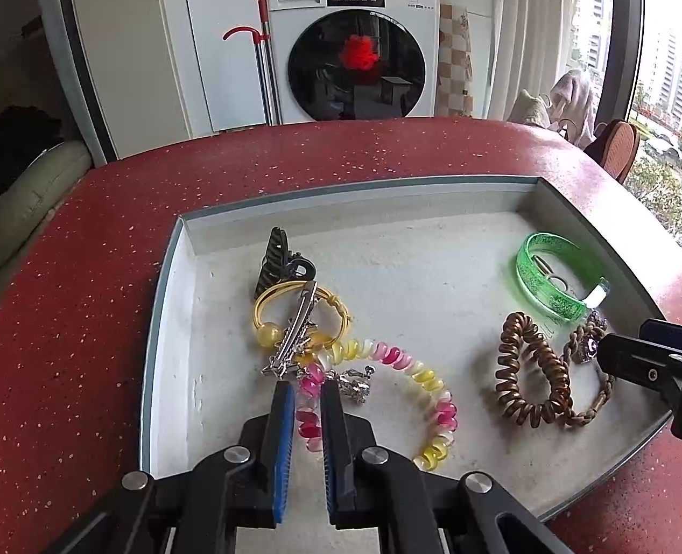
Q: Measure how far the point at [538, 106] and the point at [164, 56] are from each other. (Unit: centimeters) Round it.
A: 97 centimeters
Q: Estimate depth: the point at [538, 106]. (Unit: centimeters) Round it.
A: 66 centimeters
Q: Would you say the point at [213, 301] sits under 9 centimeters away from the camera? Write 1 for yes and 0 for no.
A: 0
